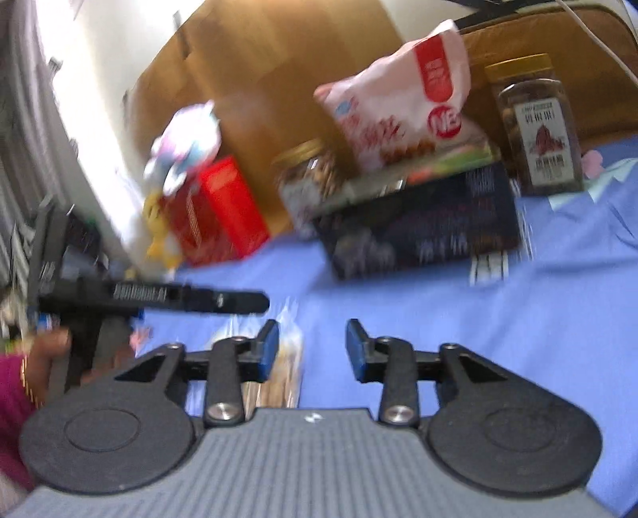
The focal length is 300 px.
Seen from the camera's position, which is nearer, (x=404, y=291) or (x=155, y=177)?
(x=404, y=291)

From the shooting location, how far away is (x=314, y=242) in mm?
452

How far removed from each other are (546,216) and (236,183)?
1.718 feet

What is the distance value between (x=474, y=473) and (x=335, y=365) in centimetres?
15.8

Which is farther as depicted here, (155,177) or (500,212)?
(155,177)

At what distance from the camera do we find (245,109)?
1.681 feet

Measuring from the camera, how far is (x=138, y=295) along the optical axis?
16.5cm

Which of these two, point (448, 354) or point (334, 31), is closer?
point (448, 354)

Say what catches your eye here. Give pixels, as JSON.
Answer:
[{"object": "clear cracker pack", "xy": [283, 367]}]

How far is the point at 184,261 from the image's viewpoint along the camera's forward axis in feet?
2.19

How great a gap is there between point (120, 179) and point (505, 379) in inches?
40.39

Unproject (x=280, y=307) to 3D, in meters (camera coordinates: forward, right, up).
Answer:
(0.297, -0.034, -0.051)

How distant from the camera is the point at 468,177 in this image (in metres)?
0.19

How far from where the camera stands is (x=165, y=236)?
2.207 feet

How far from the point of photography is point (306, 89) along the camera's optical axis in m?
0.43

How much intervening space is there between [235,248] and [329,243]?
0.33 metres

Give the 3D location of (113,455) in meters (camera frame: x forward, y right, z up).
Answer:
(0.037, -0.038, -0.037)

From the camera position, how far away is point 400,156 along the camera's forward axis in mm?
328
